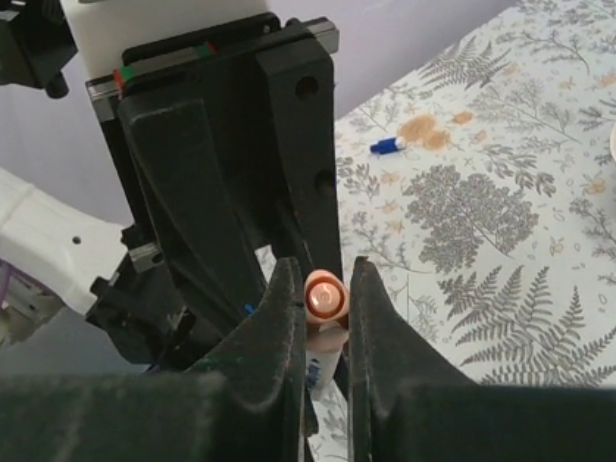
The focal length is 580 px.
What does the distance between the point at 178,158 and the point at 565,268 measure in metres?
0.350

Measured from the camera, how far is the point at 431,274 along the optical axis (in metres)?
0.491

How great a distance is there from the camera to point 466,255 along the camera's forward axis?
0.483m

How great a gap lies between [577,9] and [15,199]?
609 mm

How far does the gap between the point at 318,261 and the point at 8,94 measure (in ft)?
2.038

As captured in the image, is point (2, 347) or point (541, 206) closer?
point (541, 206)

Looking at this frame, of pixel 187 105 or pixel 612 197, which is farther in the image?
pixel 612 197

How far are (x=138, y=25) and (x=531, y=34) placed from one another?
599 mm

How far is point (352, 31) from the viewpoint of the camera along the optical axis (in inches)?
28.58

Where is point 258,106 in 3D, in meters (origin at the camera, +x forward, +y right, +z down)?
(0.181, -0.016, -0.039)

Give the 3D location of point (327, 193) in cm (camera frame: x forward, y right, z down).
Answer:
(19.1, 0.6, -1.2)

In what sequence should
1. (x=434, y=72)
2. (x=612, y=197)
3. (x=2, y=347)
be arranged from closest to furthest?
1. (x=612, y=197)
2. (x=434, y=72)
3. (x=2, y=347)

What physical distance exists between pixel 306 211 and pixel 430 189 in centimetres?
39.5

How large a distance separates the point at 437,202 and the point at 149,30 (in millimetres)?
415

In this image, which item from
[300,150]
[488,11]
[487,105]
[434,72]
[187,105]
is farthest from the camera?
[488,11]

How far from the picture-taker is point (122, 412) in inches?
1.38

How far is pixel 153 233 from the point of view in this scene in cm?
22.3

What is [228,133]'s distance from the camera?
186mm

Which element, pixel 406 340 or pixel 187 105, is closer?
pixel 406 340

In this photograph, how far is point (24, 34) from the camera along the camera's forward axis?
0.794 feet

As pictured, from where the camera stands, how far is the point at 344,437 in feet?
1.417

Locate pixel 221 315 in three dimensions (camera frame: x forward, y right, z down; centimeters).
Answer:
(21.6, -3.2, 3.1)

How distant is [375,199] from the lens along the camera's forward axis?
59.7 centimetres
